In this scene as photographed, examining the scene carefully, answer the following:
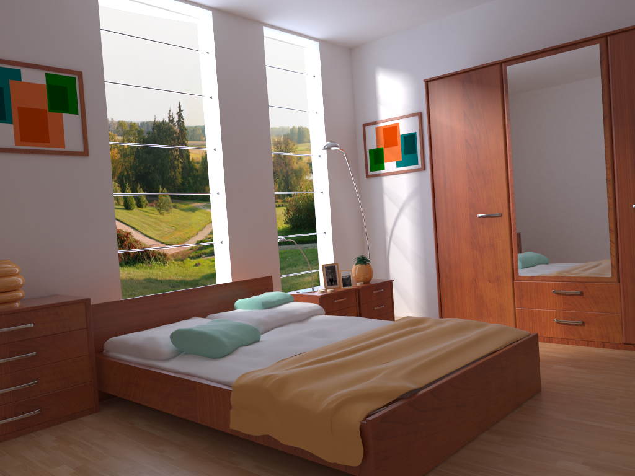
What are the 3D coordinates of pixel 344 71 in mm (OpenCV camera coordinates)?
(258, -1590, 5251)

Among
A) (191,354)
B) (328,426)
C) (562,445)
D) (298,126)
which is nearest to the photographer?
(328,426)

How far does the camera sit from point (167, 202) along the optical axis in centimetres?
607

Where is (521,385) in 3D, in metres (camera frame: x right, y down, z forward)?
(0.98, 0.71, 2.64)

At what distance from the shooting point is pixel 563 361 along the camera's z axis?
3.33 m

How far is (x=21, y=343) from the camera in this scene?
269 centimetres

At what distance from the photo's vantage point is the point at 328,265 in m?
4.18

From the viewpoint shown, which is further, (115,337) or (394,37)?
(394,37)

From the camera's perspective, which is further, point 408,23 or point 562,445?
point 408,23

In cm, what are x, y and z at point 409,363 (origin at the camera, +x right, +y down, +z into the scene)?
(38, 52, 227)

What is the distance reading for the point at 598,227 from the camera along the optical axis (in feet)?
11.5

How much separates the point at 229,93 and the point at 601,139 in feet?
8.59

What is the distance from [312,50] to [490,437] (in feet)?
12.6

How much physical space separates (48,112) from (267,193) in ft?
5.77

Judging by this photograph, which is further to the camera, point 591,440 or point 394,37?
point 394,37

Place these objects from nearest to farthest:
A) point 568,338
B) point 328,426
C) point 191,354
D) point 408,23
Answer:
point 328,426 → point 191,354 → point 568,338 → point 408,23

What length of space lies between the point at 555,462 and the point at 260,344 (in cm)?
147

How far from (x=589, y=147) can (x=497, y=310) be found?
1292 millimetres

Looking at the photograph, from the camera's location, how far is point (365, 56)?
17.1ft

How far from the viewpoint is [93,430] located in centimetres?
268

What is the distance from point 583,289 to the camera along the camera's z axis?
11.9ft

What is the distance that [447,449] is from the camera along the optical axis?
6.92 feet

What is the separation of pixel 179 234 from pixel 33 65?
3156 mm
